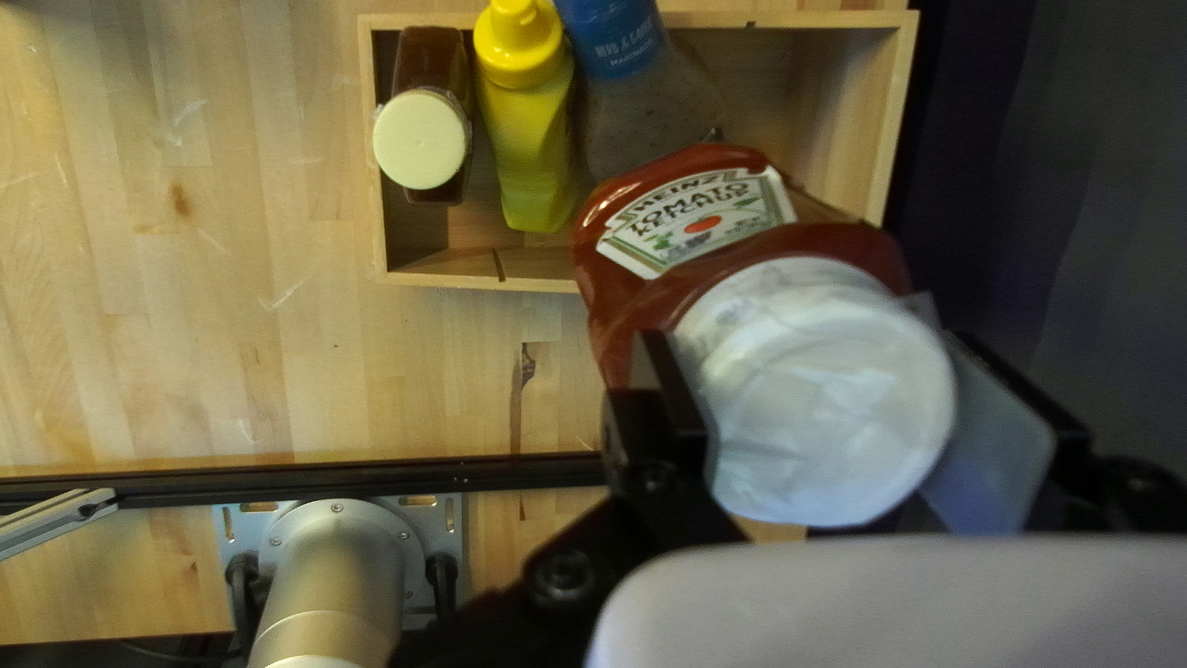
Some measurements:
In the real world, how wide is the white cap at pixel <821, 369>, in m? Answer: 0.043 m
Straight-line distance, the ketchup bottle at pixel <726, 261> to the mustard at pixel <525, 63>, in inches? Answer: 7.7 in
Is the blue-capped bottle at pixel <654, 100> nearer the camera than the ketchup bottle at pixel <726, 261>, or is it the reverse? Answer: the ketchup bottle
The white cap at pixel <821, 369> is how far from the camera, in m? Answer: 0.136 m
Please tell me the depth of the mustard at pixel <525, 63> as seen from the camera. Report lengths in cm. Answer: 32.1 cm
